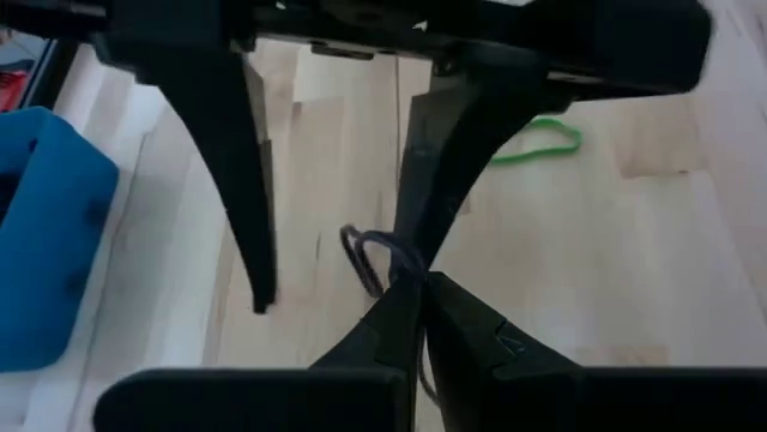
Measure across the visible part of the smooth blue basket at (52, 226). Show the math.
True size ≈ 17.0 cm
Edge pixels: (59, 118), (59, 357)
Size in pixels = 357 − 118 = 239 px
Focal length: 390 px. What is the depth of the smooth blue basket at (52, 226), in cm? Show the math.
Distance from the camera = focal length × true size ÷ size in pixels = 390 × 17.0 ÷ 239 = 27.7 cm
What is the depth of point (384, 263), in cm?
23.9
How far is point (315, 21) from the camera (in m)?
0.10
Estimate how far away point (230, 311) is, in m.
0.25
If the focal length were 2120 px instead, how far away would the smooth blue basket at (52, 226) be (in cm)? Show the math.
Distance from the camera = focal length × true size ÷ size in pixels = 2120 × 17.0 ÷ 239 = 150.8 cm
